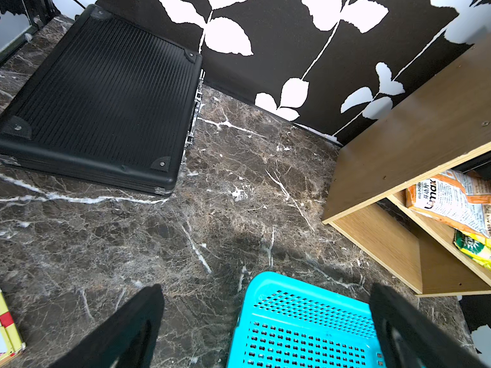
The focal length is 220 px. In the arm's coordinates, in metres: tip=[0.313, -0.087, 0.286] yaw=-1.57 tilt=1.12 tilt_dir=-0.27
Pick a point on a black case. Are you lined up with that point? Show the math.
Black case: pixel (97, 121)
Spot straight below the gripper: (173, 315)
Offset right in the image ≈ -0.156 m
Offset up in the image ≈ 0.210 m
Image right, in the arm's axes = (cos(yaw), sin(yaw)) = (cos(-1.57), sin(-1.57)) = (0.001, -1.000)
Image up, in the arm's axes = (-sin(yaw), cos(yaw)) = (1.000, 0.001)
Move = offset right × image right + offset up × image up = -0.156 × (0.001, -1.000) + 0.210 × (1.000, 0.001) = (0.210, 0.156) m
Goal = tip + move = (0.313, -0.087) + (0.210, 0.156) = (0.523, 0.069) m
Length of the move = √(0.210² + 0.156²) = 0.262 m
Lined up (within 0.02 m)? 0.262 ≥ 0.02, so no
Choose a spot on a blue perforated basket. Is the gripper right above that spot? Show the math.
Blue perforated basket: pixel (304, 328)
Spot straight below the gripper: (173, 315)
Offset right in the image ≈ 0.209 m
Offset up in the image ≈ -0.016 m
Image right, in the arm's axes = (cos(yaw), sin(yaw)) = (cos(-1.57), sin(-1.57)) = (0.001, -1.000)
Image up, in the arm's axes = (-sin(yaw), cos(yaw)) = (1.000, 0.001)
Move = offset right × image right + offset up × image up = 0.209 × (0.001, -1.000) + (-0.016) × (1.000, 0.001) = (-0.016, -0.209) m
Goal = tip + move = (0.313, -0.087) + (-0.016, -0.209) = (0.297, -0.296) m
Length of the move = √((-0.016)² + (-0.209)²) = 0.210 m
Lined up (within 0.02 m)? 0.210 ≥ 0.02, so no
